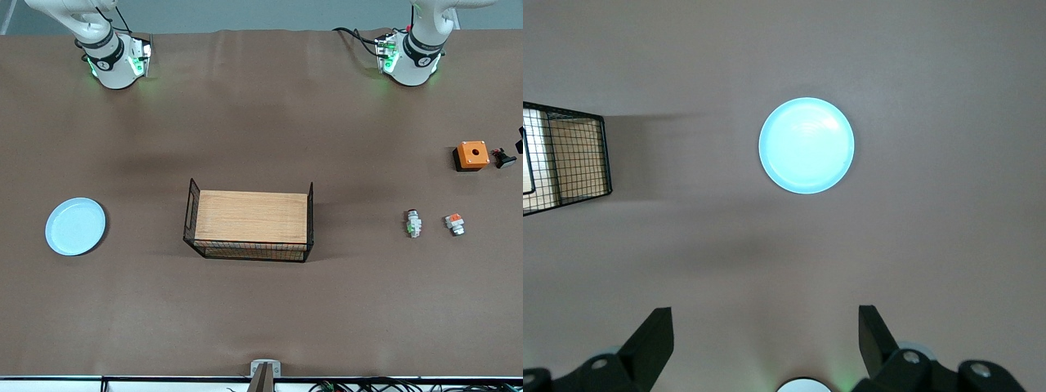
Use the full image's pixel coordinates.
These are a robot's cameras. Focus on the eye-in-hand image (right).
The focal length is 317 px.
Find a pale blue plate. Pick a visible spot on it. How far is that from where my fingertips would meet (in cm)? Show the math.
Where the fingertips would meet: pixel (765, 312), depth ≈ 16.4 cm
Pale blue plate: pixel (806, 145), depth ≈ 62.6 cm
Ahead = object depth - fingertip depth = 62.6 - 16.4 = 46.2 cm
Right of the fingertips ≈ 4.9 cm
Down from the fingertips ≈ -16.2 cm
Total distance = √(ahead² + right² + down²) = √(46.2² + 4.9² + (-16.2)²) = 49.2 cm
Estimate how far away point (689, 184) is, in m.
0.647
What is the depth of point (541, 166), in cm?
48.5
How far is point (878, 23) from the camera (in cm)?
58.9
